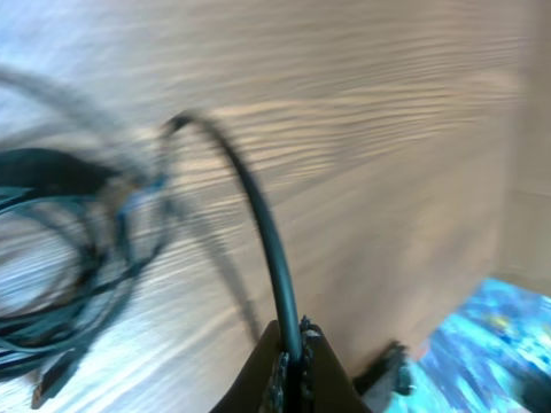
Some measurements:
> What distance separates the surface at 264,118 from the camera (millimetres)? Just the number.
299
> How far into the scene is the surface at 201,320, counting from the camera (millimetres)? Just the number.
304
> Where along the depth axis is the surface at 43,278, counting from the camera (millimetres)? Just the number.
223
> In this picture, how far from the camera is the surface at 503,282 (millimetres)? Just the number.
812
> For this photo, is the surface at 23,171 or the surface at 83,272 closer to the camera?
surface at 23,171
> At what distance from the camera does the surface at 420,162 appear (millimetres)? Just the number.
476
